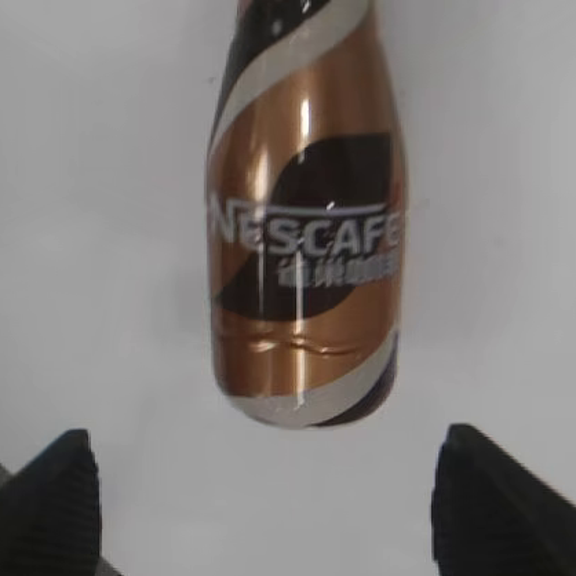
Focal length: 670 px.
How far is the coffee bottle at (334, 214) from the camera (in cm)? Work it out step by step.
Real size ≈ 5.3 cm
Opposite edges: (207, 214), (403, 214)
Size in the image = 403 − 207 = 196 px
Distance = focal length × real size ÷ size in the image = 670 × 5.3 ÷ 196 = 18.1 cm
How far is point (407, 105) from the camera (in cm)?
21.4
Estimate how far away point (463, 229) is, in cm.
22.9
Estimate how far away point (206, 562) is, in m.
0.287
